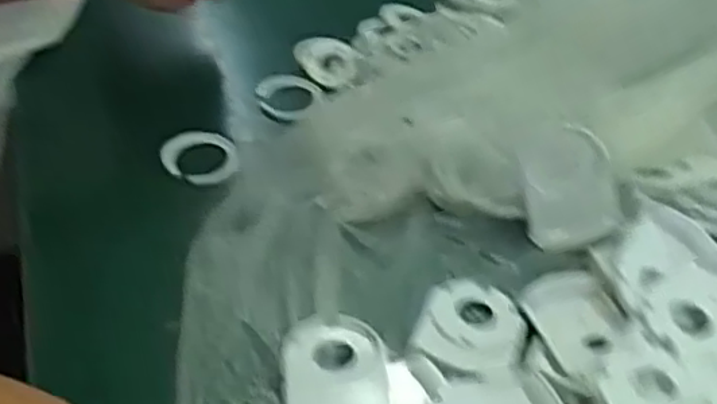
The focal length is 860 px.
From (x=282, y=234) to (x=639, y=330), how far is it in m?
0.22

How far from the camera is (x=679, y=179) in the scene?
589 millimetres

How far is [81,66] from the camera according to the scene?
735 millimetres

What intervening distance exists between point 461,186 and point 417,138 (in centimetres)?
5.6

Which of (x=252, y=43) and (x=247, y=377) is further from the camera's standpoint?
(x=252, y=43)

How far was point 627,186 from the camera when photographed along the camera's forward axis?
56.8cm

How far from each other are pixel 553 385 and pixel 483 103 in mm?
181

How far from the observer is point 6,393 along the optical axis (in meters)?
0.40

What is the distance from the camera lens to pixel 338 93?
65.8 cm

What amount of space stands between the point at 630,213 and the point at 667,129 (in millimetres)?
92

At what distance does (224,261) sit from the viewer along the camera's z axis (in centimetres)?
52.9

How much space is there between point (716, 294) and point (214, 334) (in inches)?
11.61

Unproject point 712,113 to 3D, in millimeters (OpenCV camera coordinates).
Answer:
(252, -63, 608)

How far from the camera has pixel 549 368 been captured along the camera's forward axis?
0.49 metres

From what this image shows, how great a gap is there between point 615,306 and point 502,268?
0.241ft

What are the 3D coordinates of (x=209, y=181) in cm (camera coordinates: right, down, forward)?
(-10.3, -1.4, 59.4)

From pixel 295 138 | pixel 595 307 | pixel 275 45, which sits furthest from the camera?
pixel 275 45

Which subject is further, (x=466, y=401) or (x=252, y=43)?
(x=252, y=43)

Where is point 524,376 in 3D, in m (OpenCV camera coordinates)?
(0.092, 0.096, 0.471)

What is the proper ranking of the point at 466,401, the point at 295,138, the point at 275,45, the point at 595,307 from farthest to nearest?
the point at 275,45, the point at 295,138, the point at 595,307, the point at 466,401

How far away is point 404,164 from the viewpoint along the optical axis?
58.4 cm

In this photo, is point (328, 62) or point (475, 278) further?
point (328, 62)

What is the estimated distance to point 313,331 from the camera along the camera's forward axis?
0.49 meters
